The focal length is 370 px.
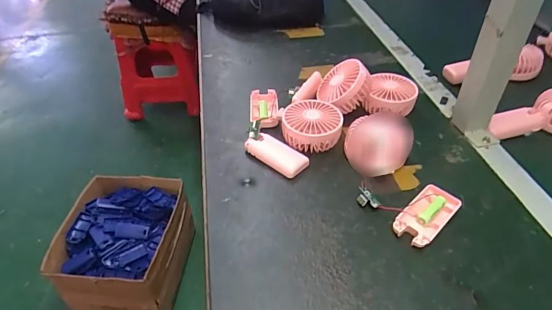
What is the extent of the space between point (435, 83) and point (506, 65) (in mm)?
187

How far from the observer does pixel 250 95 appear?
24.51 inches

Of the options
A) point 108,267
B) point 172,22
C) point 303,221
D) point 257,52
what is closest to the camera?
point 303,221

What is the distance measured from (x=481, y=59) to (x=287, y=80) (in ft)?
1.298

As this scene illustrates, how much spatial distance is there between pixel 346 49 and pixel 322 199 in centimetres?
49.6

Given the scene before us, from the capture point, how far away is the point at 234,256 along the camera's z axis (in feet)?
1.364

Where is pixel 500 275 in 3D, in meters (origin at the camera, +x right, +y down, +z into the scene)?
(0.241, 0.130, 0.401)

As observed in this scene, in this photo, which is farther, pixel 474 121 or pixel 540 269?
pixel 474 121

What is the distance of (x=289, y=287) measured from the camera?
1.256ft

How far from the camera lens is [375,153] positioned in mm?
503

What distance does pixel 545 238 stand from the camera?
0.434m

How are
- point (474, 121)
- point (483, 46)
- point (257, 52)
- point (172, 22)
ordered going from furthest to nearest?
point (172, 22), point (257, 52), point (474, 121), point (483, 46)

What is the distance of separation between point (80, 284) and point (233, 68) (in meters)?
0.673

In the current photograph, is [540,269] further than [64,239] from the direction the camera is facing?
No

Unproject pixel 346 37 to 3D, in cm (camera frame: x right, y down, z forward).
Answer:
(16.2, -27.1, 85.9)

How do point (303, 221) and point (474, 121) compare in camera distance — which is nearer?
point (303, 221)

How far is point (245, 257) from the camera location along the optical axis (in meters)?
0.414

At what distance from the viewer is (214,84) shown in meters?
0.677

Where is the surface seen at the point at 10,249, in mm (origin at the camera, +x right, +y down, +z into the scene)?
(-898, 320, 1259)

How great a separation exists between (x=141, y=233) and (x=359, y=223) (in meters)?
0.756

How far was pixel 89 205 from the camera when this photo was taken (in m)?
1.089

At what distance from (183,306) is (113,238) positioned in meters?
0.294

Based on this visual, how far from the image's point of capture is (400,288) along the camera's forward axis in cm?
38.6
